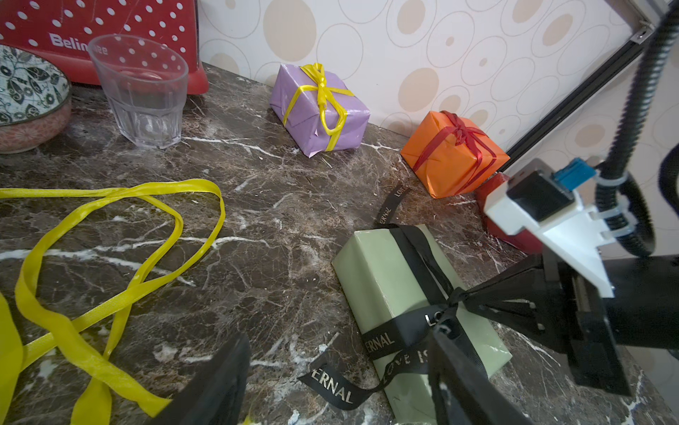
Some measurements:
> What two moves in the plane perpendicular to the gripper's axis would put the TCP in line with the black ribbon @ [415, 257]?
94 mm right; 85 mm down
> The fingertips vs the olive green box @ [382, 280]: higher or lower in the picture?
lower
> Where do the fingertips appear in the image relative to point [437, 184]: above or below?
below
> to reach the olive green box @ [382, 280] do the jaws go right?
yes
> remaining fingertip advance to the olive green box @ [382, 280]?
128 mm
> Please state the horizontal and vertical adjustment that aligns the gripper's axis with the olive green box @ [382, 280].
47 mm right; 82 mm down
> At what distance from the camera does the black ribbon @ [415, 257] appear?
284 mm
